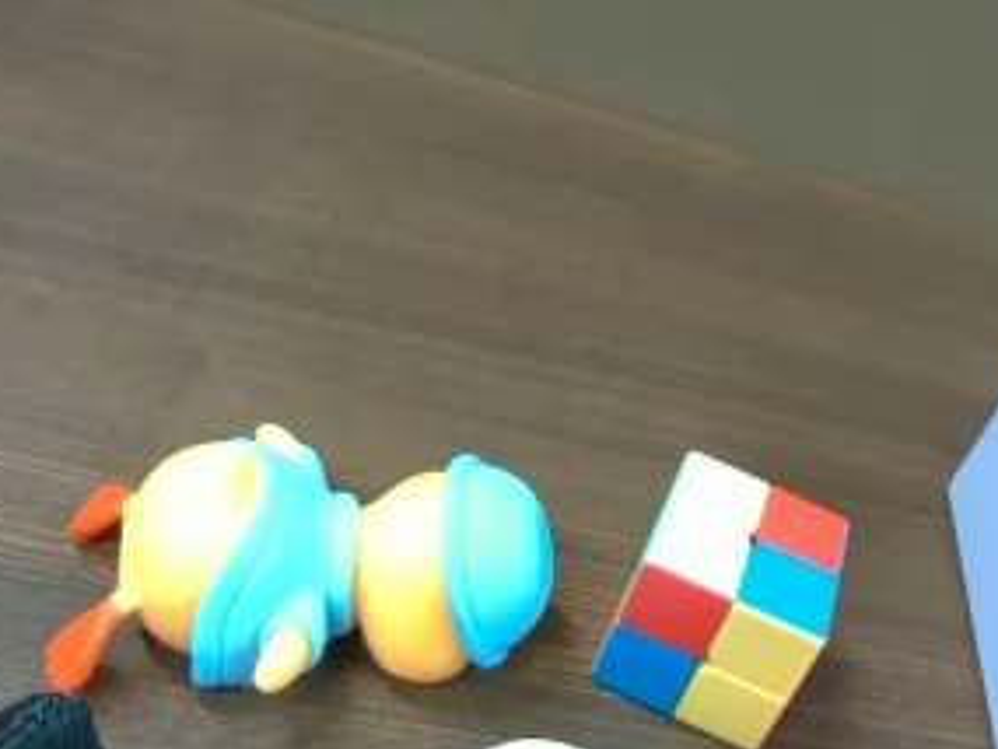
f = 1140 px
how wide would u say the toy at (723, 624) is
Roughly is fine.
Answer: 5 centimetres
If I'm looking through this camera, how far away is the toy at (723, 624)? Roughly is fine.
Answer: 29 centimetres
